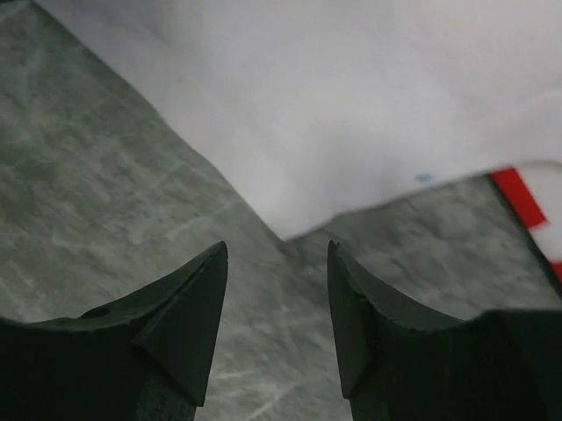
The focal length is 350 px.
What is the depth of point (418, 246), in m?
0.176
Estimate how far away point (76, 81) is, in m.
0.176
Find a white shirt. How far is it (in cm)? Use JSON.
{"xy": [351, 105], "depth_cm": 16.1}
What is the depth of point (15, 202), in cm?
20.2
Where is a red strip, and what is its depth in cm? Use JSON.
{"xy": [520, 195], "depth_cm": 15.2}
